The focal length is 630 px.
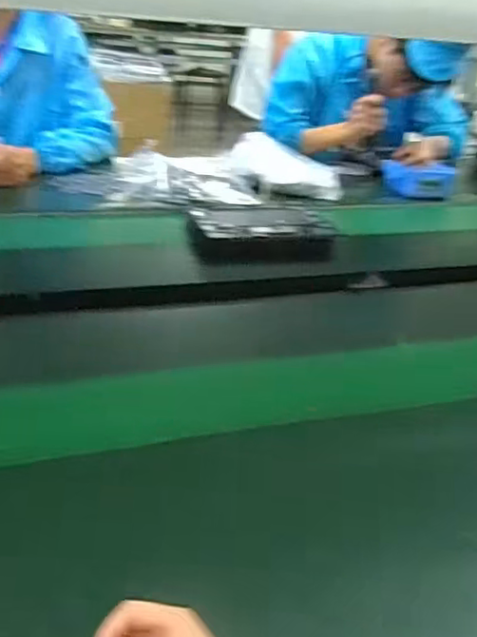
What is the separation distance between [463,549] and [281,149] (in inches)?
38.21

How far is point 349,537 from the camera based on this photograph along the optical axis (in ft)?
2.169

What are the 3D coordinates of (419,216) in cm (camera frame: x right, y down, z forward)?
(37.7, -21.9, 133.6)

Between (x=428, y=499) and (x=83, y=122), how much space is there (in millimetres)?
1083

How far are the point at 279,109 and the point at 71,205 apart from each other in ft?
2.160

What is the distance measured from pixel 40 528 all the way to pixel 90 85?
3.182 feet

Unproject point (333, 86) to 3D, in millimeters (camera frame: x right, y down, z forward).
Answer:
(240, -594, 1592)

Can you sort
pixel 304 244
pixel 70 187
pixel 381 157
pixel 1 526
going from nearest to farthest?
pixel 1 526 → pixel 304 244 → pixel 70 187 → pixel 381 157

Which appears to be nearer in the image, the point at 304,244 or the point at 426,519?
the point at 426,519

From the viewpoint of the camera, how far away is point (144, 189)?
1.233 meters

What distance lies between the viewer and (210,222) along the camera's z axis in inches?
44.84

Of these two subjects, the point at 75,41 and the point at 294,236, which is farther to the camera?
the point at 75,41

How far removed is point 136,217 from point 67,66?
40.3 centimetres

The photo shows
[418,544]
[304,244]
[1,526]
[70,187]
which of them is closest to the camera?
[418,544]

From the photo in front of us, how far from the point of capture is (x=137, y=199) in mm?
1235

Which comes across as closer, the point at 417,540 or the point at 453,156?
the point at 417,540

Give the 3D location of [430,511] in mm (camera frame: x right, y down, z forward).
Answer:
(195, 195, 666)

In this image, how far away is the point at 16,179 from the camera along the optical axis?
3.919 ft

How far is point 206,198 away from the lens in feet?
4.067

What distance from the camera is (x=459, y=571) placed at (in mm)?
648

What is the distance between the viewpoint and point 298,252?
112.5 cm

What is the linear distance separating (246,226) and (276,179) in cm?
23.8

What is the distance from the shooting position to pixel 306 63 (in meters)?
1.571
